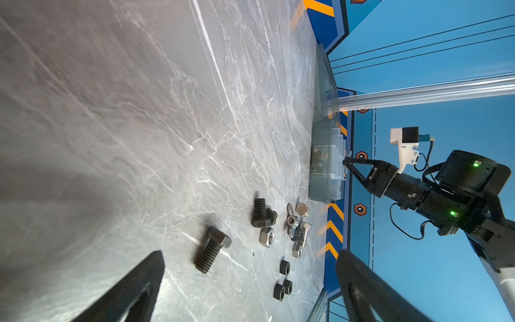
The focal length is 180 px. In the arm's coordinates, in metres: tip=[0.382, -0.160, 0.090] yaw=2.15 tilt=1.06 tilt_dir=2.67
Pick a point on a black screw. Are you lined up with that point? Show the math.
Black screw: at (219, 240)
Spot straight below the gripper: (163, 229)
Error right in the picture ≈ 0.041 m
Error up in the picture ≈ -0.018 m
Picture right, in the arm's axes = (cos(yaw), sin(yaw)) = (cos(2.15), sin(2.15)) = (-0.547, 0.837)
Picture up, in the arm's axes = (-sin(yaw), cos(yaw)) = (-0.837, -0.547)
Move = error right × picture right + error up × picture up = 0.041 × (-0.547, 0.837) + (-0.018) × (-0.837, -0.547) = (-0.007, 0.044) m
Goal = tip + move = (0.382, -0.160) + (-0.007, 0.044) = (0.375, -0.116) m
Length of the move = √((-0.007)² + 0.044²) = 0.045 m
Lined up (within 0.02 m)? 0.045 ≥ 0.02, so no
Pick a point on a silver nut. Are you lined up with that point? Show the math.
Silver nut: at (267, 235)
Spot straight below the gripper: (163, 229)
Error right in the picture ≈ 0.146 m
Error up in the picture ≈ -0.054 m
Picture right, in the arm's axes = (cos(yaw), sin(yaw)) = (cos(2.15), sin(2.15)) = (-0.547, 0.837)
Picture up, in the arm's axes = (-sin(yaw), cos(yaw)) = (-0.837, -0.547)
Move = error right × picture right + error up × picture up = 0.146 × (-0.547, 0.837) + (-0.054) × (-0.837, -0.547) = (-0.035, 0.152) m
Goal = tip + move = (0.382, -0.160) + (-0.035, 0.152) = (0.347, -0.008) m
Length of the move = √((-0.035)² + 0.152²) = 0.156 m
Lined up (within 0.02 m)? 0.156 ≥ 0.02, so no
